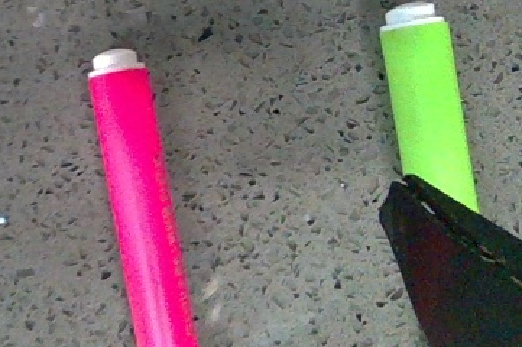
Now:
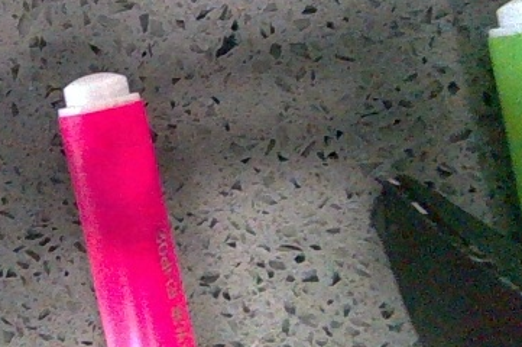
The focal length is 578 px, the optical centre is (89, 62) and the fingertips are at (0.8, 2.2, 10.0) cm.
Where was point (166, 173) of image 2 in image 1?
[162, 122]
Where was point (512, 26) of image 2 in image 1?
[395, 23]
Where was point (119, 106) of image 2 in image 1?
[131, 70]
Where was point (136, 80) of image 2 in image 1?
[142, 56]
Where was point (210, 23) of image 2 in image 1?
[194, 19]
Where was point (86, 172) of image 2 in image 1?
[106, 116]
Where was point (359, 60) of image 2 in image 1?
[295, 46]
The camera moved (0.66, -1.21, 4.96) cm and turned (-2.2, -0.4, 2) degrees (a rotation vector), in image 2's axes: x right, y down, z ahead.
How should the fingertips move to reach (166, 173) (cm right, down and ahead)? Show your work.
In image 1: (162, 122)
Lens distortion: small
Corrected for the turn = (162, 122) rotated by (2.2, 0.4, -2) degrees = (168, 97)
Parallax in y = 97 − 173 = -76 px
Pixels from centre = 97 − 62 = 35 px
Depth = (focal length × move down − pixels from centre × move ahead) ÷ parallax = (578 × (-1.21) − 35 × 4.96) ÷ (-76) = (-699.38 − 173.6) ÷ (-76) = -872.98 ÷ (-76) = 11.5 cm
Right of the camera = (x − centre x) × depth ÷ focal length = (166 − 89) × 11.5 ÷ 578 = 1.5 cm
Down from the camera = (y − centre y) × depth ÷ focal length = (173 − 62) × 11.5 ÷ 578 = 2.2 cm
Offset = (right, down, depth) − fingertips = (1.5, 2.2, 11.5) − (0.8, 2.2, 10.0) = (0.7, 0.0, 1.5) cm
If I closed now, would that point be between the fingertips? maybe
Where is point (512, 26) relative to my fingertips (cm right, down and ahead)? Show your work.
In image 1: (395, 23)
Lens distortion: small
Corrected for the turn = (395, 23) rotated by (2.2, 0.4, -2) degrees = (399, -10)
Parallax in x = 399 − 512 = -113 px
Pixels from centre = 399 − 89 = 310 px
Depth = (focal length × move right − pixels from centre × move ahead) ÷ parallax = (578 × 0.66 − 310 × 4.96) ÷ (-113) = (381.48 − 1537.6) ÷ (-113) = -1156.12 ÷ (-113) = 10.2 cm
Right of the camera = (x − centre x) × depth ÷ focal length = (512 − 89) × 10.2 ÷ 578 = 7.5 cm
Down from the camera = (y − centre y) × depth ÷ focal length = (26 − 62) × 10.2 ÷ 578 = -0.6 cm
Offset = (right, down, depth) − fingertips = (7.5, -0.6, 10.2) − (0.8, 2.2, 10.0) = (6.7, -2.8, 0.2) cm
If I closed now, would that point be between the fingertips? no
